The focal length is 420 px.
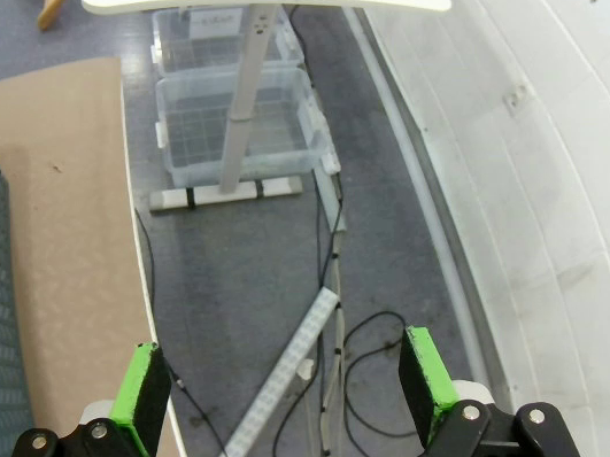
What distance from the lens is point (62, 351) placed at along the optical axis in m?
0.300

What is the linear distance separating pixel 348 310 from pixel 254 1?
0.987m

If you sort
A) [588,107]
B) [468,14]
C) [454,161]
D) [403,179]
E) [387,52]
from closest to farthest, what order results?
[588,107] → [468,14] → [454,161] → [403,179] → [387,52]

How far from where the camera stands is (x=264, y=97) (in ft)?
4.931

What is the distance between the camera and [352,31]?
5.899 ft

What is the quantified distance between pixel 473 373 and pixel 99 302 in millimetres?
1318

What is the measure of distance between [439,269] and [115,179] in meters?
1.255

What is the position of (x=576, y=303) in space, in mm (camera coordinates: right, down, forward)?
(733, 198, 954)

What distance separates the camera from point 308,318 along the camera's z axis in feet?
4.036

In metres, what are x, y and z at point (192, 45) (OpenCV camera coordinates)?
(-0.454, -0.743, 1.546)

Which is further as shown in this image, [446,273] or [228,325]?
[446,273]

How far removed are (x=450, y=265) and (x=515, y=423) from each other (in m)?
1.418

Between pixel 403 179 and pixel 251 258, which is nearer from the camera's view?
pixel 251 258

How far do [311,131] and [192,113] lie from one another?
0.433m

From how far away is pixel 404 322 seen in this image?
1324 mm

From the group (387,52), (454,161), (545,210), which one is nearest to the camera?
(545,210)

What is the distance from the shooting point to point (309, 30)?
1.749m

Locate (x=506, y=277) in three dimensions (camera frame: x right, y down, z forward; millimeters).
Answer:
(637, 152, 1219)

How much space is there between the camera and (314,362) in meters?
1.211

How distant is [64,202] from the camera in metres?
0.346

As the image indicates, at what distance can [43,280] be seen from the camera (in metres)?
0.316

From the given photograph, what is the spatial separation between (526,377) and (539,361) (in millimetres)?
89

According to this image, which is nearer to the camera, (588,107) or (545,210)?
(588,107)
